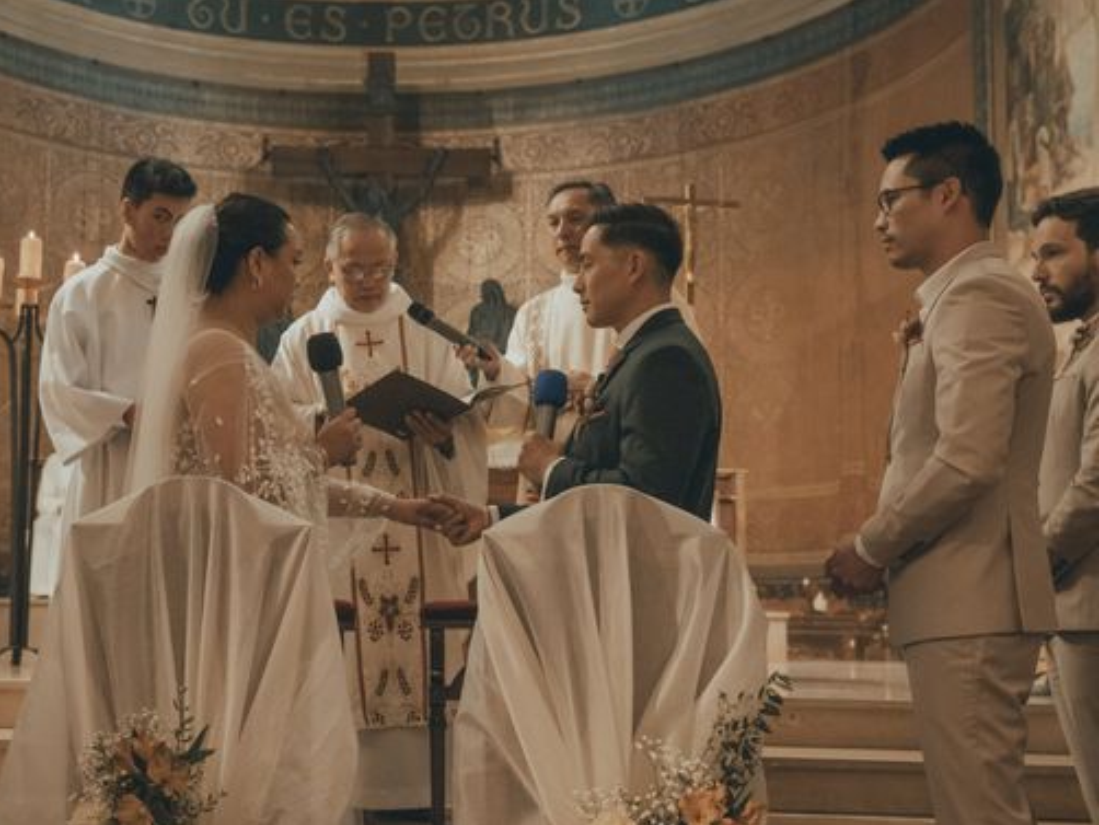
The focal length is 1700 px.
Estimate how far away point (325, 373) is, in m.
4.152
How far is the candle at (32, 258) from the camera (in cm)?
641.0
